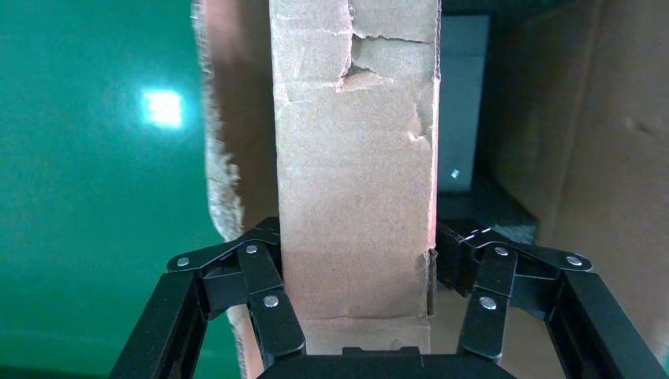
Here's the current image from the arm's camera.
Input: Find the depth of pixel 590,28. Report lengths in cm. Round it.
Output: 29 centimetres.
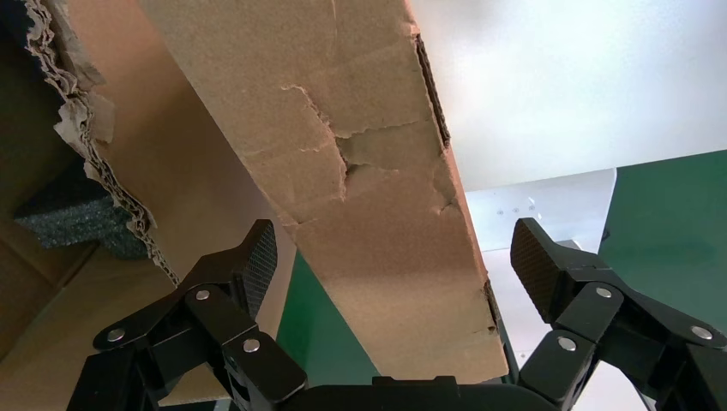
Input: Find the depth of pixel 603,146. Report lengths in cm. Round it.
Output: 37 centimetres.
